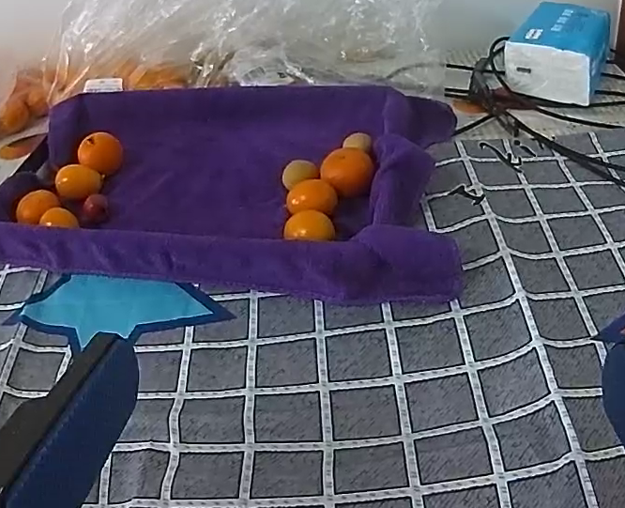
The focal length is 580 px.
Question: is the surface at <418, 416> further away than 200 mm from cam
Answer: yes

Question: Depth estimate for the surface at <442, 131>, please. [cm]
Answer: That's 49.0 cm.

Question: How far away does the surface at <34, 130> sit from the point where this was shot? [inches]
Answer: About 23.4 in from the camera.

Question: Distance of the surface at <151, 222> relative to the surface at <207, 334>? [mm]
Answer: Just about 123 mm.

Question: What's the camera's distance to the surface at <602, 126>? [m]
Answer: Around 0.482 m.

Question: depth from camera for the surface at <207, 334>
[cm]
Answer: It's about 36.8 cm away.

